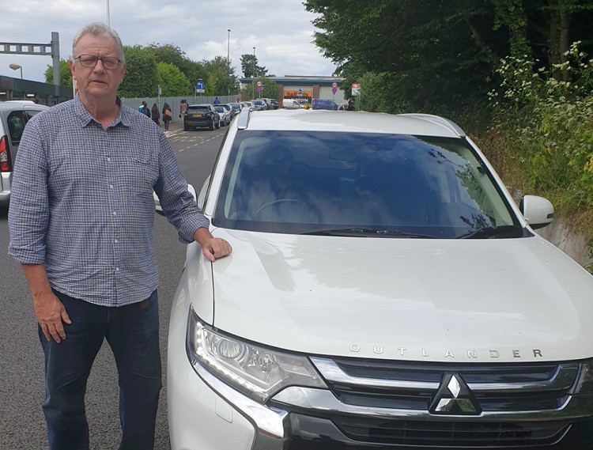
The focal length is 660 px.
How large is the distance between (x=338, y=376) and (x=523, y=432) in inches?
25.7

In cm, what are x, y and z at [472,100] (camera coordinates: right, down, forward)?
(424, -301, 1602)

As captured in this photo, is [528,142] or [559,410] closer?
[559,410]

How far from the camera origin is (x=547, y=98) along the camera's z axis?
10133mm

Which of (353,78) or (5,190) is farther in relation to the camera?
(353,78)

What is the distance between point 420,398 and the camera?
2207 millimetres

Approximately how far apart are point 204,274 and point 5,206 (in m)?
8.82

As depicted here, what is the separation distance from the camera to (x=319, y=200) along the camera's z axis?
351 cm

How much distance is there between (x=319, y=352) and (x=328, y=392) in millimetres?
136

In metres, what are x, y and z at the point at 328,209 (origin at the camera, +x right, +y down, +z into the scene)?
(0.17, -0.08, 3.46)

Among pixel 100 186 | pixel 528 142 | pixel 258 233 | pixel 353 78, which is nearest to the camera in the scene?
pixel 100 186

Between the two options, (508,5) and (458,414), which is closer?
(458,414)

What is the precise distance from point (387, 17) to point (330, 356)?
14.4 meters

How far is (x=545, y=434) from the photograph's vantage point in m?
2.25

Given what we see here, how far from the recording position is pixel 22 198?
252cm

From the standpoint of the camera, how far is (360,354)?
2232 mm

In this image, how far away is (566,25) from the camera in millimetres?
13141

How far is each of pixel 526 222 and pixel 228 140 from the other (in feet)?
5.76

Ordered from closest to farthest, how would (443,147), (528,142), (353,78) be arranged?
(443,147) < (528,142) < (353,78)

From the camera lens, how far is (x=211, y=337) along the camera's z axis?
7.97ft

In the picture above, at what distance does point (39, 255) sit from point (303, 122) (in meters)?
2.06

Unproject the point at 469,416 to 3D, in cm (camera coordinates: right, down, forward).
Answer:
(57, 63, 219)

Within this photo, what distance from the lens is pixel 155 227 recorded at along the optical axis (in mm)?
10195
